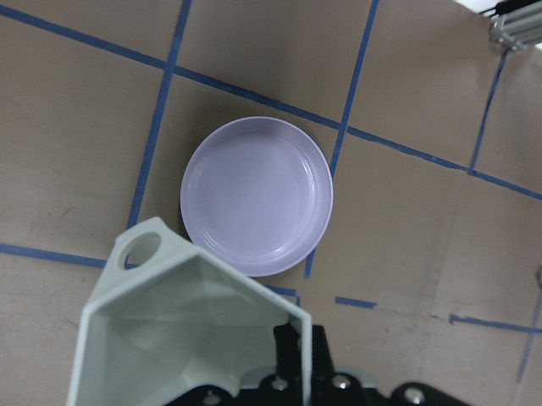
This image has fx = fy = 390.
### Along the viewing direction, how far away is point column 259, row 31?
About 0.48m.

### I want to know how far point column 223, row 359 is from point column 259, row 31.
Roughly 0.41m in a straight line.

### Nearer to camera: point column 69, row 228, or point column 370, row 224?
Looks like point column 69, row 228.

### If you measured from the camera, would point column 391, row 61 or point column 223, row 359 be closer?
The nearer one is point column 223, row 359.

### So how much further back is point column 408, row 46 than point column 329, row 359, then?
0.43m.

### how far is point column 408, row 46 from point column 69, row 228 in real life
Straight line: 0.51m.

